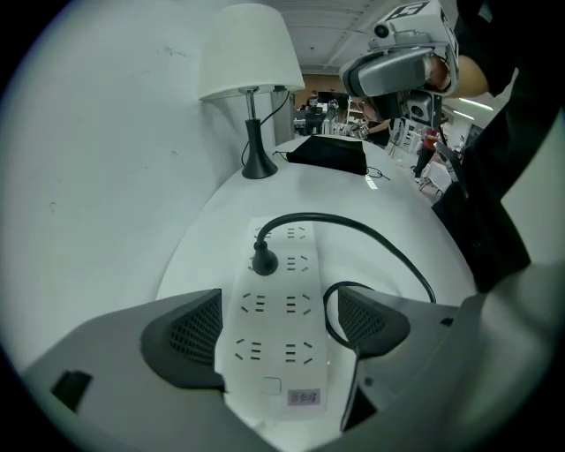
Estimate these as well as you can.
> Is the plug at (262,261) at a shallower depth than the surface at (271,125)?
yes
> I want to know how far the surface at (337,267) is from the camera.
16.2 centimeters
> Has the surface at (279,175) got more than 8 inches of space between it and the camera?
yes
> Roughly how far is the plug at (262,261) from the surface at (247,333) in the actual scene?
6.7 centimeters
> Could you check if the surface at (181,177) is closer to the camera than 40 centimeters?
yes
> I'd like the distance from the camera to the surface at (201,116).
20.1 centimeters
